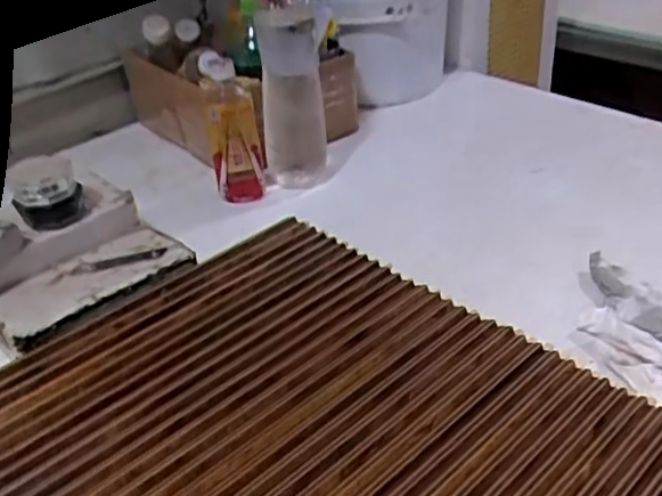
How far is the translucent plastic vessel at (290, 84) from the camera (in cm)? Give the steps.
Endpoints: (284, 5), (301, 187)
Actual span ≈ 25.0 cm
Apparent span = √((301 - 284)² + (187 - 5)²) = 183 px
Focal length ≈ 680 px
Depth = focal length × actual span / apparent span = 680 × 25.0 / 183 = 92.9 cm
